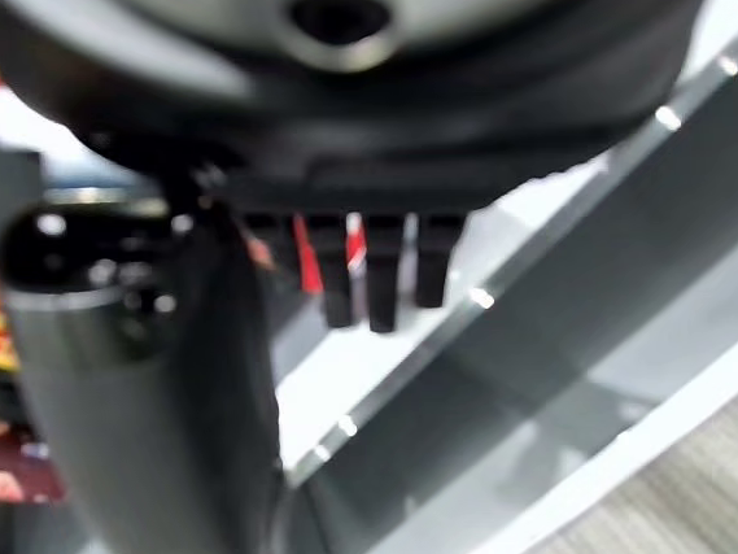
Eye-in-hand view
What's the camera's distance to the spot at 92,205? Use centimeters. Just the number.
6.0
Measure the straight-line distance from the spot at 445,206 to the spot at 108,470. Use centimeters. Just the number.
6.8
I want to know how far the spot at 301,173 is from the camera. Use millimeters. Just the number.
61
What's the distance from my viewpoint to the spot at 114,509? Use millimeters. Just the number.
64
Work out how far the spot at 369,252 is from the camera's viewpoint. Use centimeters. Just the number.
9.4
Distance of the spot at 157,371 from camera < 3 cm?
Nope.
